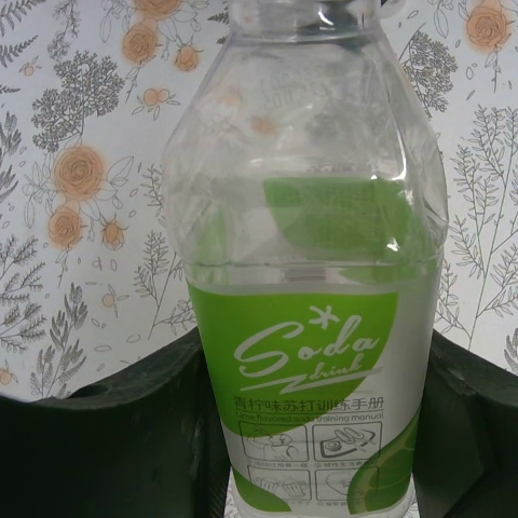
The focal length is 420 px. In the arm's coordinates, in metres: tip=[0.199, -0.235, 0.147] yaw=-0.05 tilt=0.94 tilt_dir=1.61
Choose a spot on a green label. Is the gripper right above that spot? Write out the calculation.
Green label: pixel (282, 351)
Going straight down, the gripper lands at: (318, 313)
Offset right in the image ~ 0.001 m
Offset up in the image ~ -0.003 m
Image right, in the arm's axes = (cos(yaw), sin(yaw)) = (cos(-0.05), sin(-0.05)) = (0.999, -0.050)
Image up, in the arm's axes = (-sin(yaw), cos(yaw)) = (0.050, 0.999)
Move = offset right * image right + offset up * image up = 0.001 * (0.999, -0.050) + (-0.003) * (0.050, 0.999) = (0.001, -0.003) m
New position = tip + move = (0.199, -0.235) + (0.001, -0.003) = (0.200, -0.238) m
Length of the move = sqrt(0.001**2 + (-0.003)**2) = 0.003 m
Lined up (within 0.02 m)? 0.003 < 0.02, so yes
